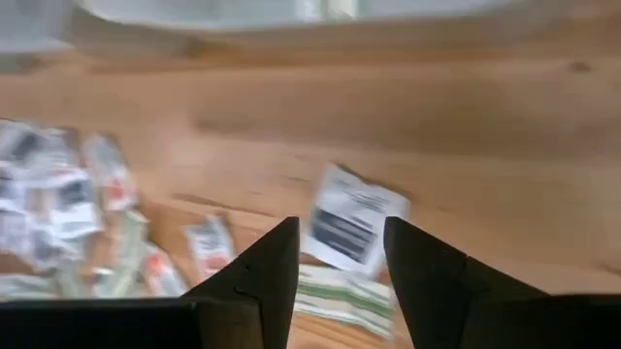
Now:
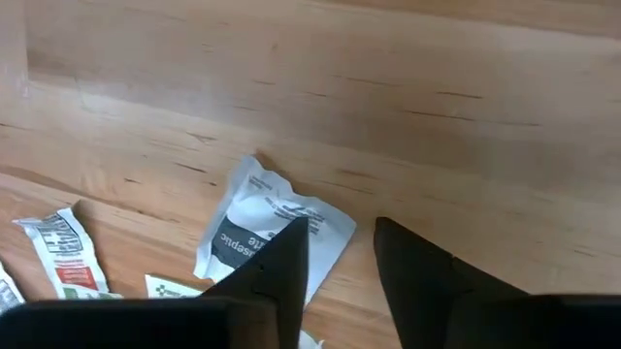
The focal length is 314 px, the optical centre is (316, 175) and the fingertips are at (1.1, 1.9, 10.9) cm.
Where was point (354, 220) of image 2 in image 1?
[408, 199]
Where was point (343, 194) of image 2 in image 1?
[398, 182]
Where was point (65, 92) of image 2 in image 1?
[217, 141]
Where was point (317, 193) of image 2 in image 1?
[380, 183]
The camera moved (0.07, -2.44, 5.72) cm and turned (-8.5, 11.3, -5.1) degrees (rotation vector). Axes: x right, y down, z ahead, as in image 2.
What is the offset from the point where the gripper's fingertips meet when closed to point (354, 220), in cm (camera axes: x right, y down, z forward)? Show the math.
Same point in image 1: (408, 199)
Lens distortion: small
Corrected for the turn = (408, 199) rotated by (8.5, -11.3, 5.1) degrees = (343, 157)
Disparity in y = 157 - 220 = -63 px
Pixels from centre = 157 - 175 = -18 px
Depth = (focal length · move down - pixels from centre · move ahead) / disparity = (314 · (-2.44) - (-18) · 5.72) / (-63) = (-766.16 - (-102.96)) / (-63) = -663.2 / (-63) = 10.5 cm
Right of the camera = (x - centre x) · depth / focal length = (354 - 316) · 10.5 / 314 = 1.3 cm
Down from the camera = (y - centre y) · depth / focal length = (220 - 175) · 10.5 / 314 = 1.5 cm
Offset = (right, down, depth) - fingertips = (1.3, 1.5, 10.5) - (1.1, 1.9, 10.9) = (0.2, -0.4, -0.4) cm
Is that point where the fingertips would close? yes
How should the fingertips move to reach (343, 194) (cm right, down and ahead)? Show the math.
Same point in image 1: (398, 182)
Lens distortion: small
Corrected for the turn = (398, 182) rotated by (8.5, -11.3, 5.1) degrees = (336, 140)
Disparity in y = 140 - 194 = -54 px
Pixels from centre = 140 - 175 = -35 px
Depth = (focal length · move down - pixels from centre · move ahead) / disparity = (314 · (-2.44) - (-35) · 5.72) / (-54) = (-766.16 - (-200.2)) / (-54) = -565.96 / (-54) = 10.5 cm
Right of the camera = (x - centre x) · depth / focal length = (343 - 316) · 10.5 / 314 = 0.9 cm
Down from the camera = (y - centre y) · depth / focal length = (194 - 175) · 10.5 / 314 = 0.6 cm
Offset = (right, down, depth) - fingertips = (0.9, 0.6, 10.5) - (1.1, 1.9, 10.9) = (-0.2, -1.3, -0.4) cm
Is that point where the fingertips would close? maybe
